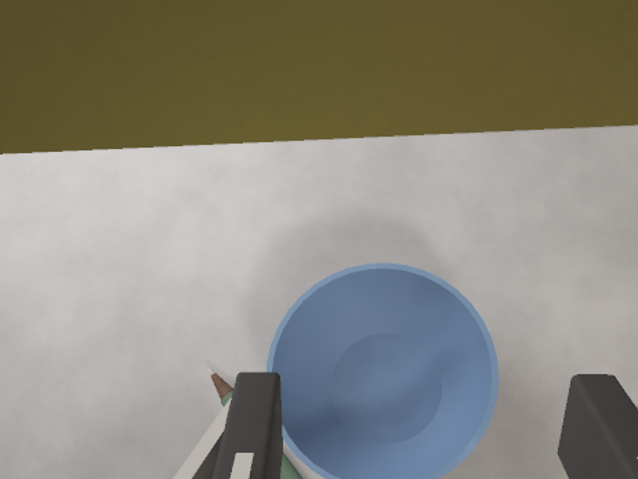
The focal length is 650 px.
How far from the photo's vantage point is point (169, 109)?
1.44 metres

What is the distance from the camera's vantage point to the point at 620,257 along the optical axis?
35.2 cm

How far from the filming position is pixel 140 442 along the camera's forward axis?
358 millimetres

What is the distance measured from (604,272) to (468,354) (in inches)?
3.61

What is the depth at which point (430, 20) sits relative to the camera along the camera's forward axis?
4.634ft

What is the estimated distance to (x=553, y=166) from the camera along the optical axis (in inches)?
14.96

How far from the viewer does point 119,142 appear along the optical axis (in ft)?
4.70

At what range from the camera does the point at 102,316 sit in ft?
1.29

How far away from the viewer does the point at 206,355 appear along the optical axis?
371 millimetres

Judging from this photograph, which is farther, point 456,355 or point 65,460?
point 65,460

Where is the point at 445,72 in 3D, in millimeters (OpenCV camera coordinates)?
(259, -342, 1352)

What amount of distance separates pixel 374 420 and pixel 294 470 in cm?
4.9

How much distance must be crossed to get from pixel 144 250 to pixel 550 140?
0.837ft

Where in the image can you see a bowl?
(384, 377)

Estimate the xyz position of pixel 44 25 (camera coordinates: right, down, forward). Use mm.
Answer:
(-673, -524, 1617)

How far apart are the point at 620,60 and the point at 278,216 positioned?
44.63 inches
